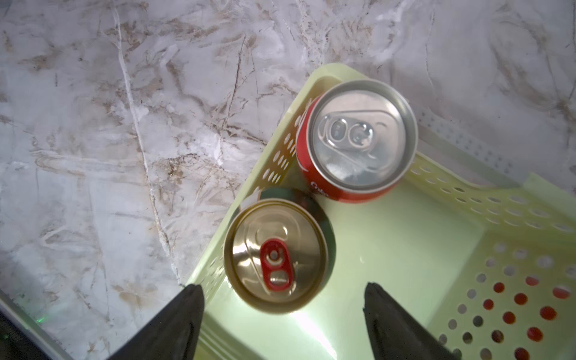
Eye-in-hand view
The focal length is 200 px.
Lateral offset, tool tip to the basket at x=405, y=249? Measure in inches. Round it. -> Estimate: 5 in to the right.
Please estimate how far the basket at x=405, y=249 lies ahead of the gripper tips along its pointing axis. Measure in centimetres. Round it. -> Close to 9 cm.
